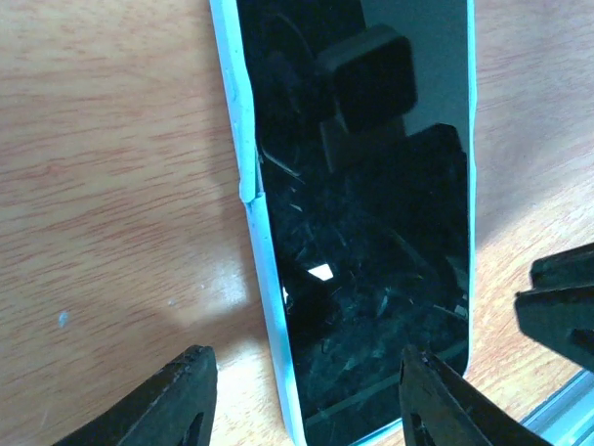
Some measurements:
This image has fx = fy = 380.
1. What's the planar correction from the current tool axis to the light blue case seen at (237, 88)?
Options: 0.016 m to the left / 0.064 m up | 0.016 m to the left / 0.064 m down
0.016 m to the left / 0.064 m up
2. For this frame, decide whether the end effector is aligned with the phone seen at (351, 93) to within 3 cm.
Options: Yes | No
No
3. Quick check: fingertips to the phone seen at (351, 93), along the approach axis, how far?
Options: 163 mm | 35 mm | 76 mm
35 mm
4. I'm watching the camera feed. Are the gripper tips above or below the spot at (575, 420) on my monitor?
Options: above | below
above
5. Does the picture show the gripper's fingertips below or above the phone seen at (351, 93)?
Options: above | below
below
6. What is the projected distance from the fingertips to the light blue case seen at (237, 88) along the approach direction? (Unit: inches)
0.8 in
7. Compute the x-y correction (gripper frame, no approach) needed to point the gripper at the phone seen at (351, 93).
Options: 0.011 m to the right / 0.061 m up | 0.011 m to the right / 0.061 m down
0.011 m to the right / 0.061 m up
